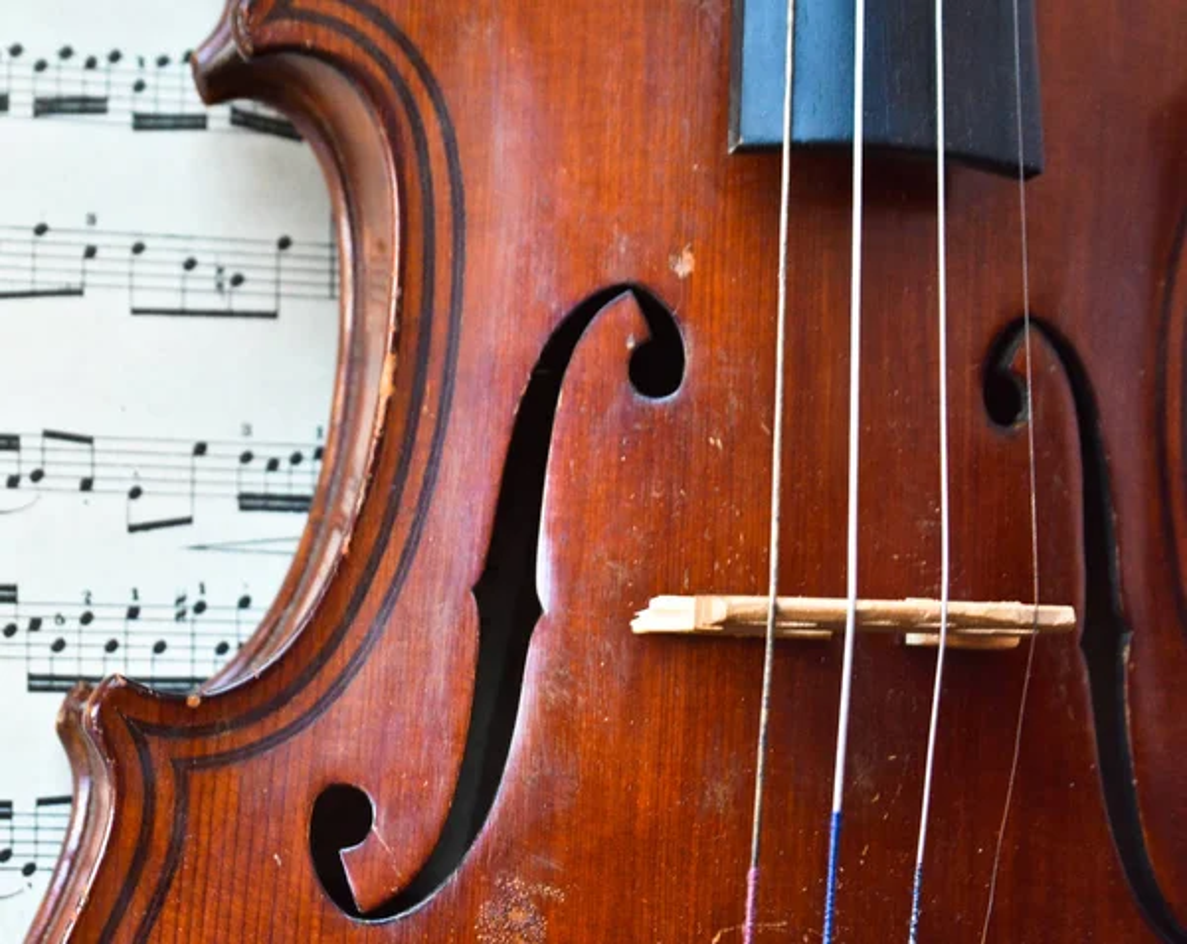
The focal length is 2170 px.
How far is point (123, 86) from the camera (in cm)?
31.9
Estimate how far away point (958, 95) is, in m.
0.258
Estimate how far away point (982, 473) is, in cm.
25.9
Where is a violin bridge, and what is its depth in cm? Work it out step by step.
Position in the image: (869, 620)
Endpoints: (636, 616), (1075, 624)
Apparent size = √((1075 - 636)² + (624 - 616)²) = 439 px
Actual size ≈ 4.9 cm
Depth = focal length × actual size / apparent size = 2170 × 4.9 / 439 = 24.2 cm
